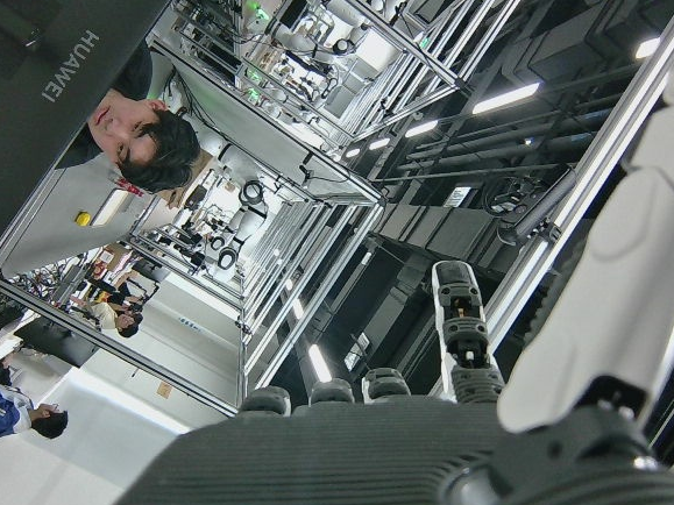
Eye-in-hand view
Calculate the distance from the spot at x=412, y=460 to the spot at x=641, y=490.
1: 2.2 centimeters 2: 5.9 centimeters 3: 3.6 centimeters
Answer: 3
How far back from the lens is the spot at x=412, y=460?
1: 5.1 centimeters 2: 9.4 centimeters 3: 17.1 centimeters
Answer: 2
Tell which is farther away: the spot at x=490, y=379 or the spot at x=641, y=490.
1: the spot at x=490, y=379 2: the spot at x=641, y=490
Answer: 1
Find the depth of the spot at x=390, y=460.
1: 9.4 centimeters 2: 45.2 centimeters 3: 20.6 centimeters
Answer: 1
